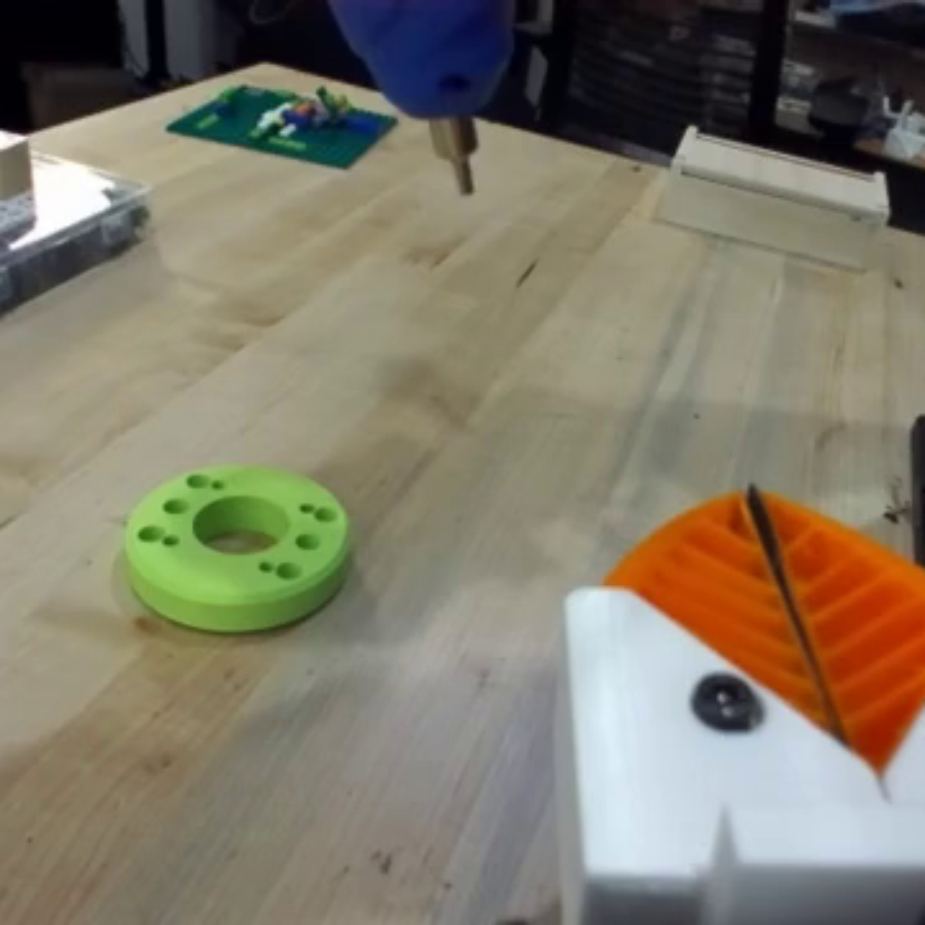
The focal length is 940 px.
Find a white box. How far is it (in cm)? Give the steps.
Pixel: (777, 191)
Edge pixels: (667, 174), (881, 225)
Size in the image = sqrt((881 - 667)^2 + (225 - 174)^2) = 220 px
Physical size: about 19.3 cm
Depth = focal length * physical size / size in the image = 940 * 19.3 / 220 = 82.5 cm
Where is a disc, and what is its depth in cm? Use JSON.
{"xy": [237, 546], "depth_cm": 40.5}
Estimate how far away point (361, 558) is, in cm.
41.5
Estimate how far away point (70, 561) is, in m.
0.384
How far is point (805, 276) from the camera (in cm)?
79.4
